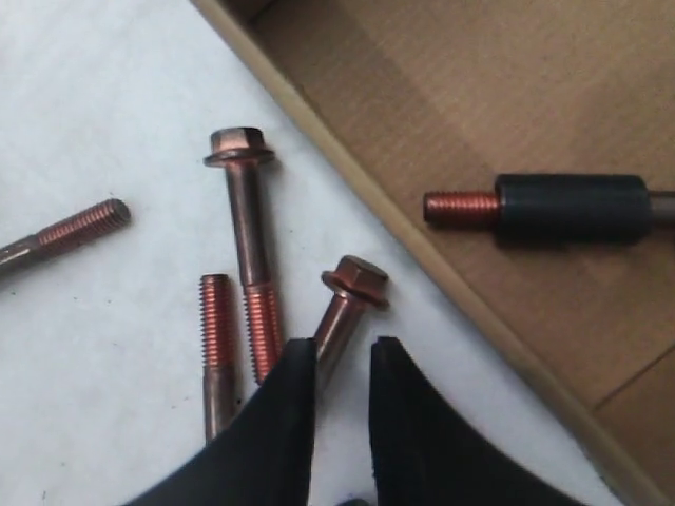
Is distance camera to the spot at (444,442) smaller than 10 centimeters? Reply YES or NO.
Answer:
YES
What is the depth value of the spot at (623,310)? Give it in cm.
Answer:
14.0 centimeters
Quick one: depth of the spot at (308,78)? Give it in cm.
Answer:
15.5 centimeters
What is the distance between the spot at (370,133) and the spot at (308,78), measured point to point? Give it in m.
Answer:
0.025 meters
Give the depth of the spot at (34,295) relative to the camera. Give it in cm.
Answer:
16.9 centimeters
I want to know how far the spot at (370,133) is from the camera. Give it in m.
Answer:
0.152 meters
